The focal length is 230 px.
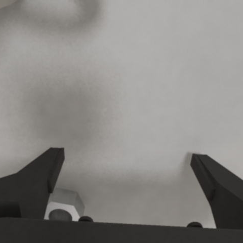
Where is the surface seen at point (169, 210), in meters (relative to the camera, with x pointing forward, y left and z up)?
(0.167, -0.034, -0.064)

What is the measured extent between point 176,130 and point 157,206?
0.060m

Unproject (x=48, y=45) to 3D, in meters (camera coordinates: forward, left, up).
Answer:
(0.120, 0.038, 0.040)

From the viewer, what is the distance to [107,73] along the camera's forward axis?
4.95 inches

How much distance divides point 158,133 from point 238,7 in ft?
0.246

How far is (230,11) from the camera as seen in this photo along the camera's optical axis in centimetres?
11.4

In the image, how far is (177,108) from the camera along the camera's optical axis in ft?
0.441

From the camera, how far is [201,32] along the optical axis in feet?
0.386

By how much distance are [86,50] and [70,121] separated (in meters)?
0.043

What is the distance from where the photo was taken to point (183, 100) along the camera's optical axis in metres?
0.132

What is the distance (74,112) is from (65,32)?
44 mm

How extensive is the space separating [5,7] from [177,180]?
14.2cm

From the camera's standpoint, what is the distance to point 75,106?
0.134 meters

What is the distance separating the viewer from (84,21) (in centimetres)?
11.5

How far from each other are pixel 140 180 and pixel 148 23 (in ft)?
0.318

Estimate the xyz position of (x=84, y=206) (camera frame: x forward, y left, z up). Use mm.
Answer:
(164, 27, -61)

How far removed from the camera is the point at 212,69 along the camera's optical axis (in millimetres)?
125

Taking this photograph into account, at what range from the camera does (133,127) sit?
13.9 cm
